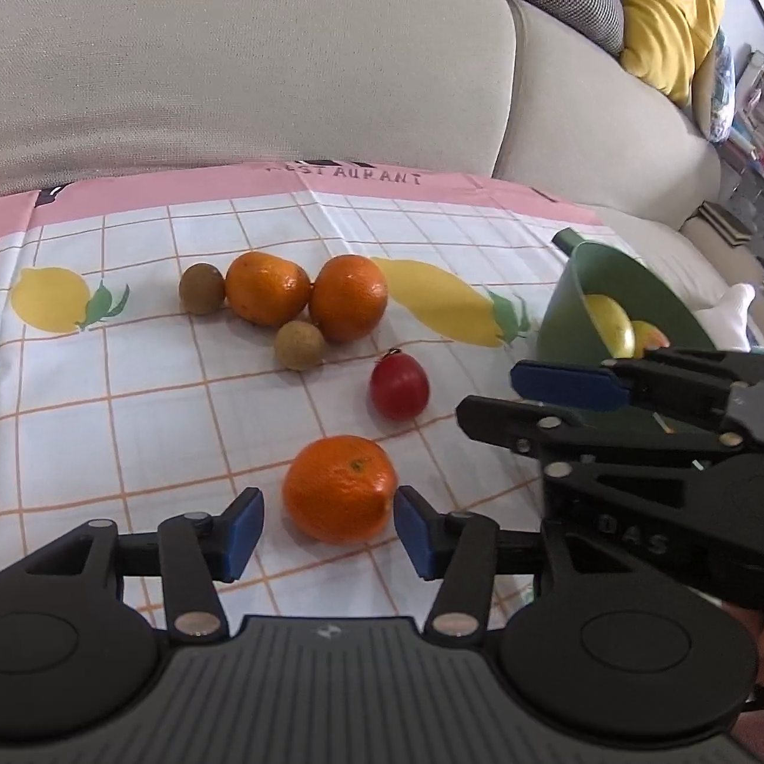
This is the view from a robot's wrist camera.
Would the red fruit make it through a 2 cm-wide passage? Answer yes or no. No.
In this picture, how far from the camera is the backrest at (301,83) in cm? ~37.0 cm.
